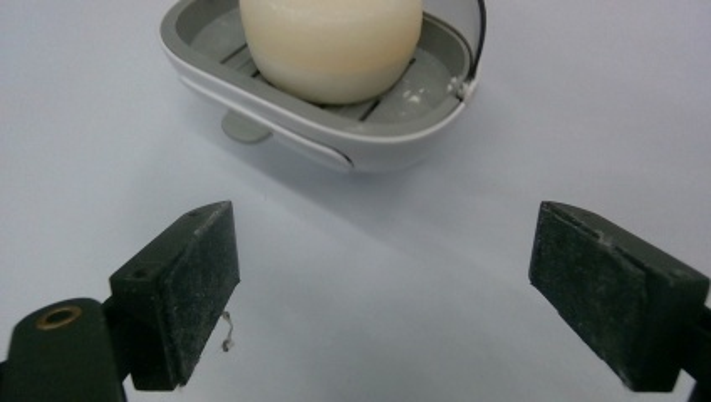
Question: Work out how far point column 41, row 176 is from the camera's viewpoint.
Answer: 221 millimetres

Question: Point column 706, row 242: less than 93 millimetres from camera? Write 1 for yes and 0 for no.
Answer: 0

Question: Work out how far point column 72, row 163 is from the camera's viewpoint.
Answer: 218 millimetres

Question: is point column 627, row 186 behind point column 71, row 206 depth-wise
Write 1 for yes and 0 for no.
Answer: 0

Question: Work out how far point column 146, row 379 is from the camera's viewpoint.
Answer: 67 millimetres

Question: What distance is point column 472, row 22 from the camera at?
Answer: 177 millimetres

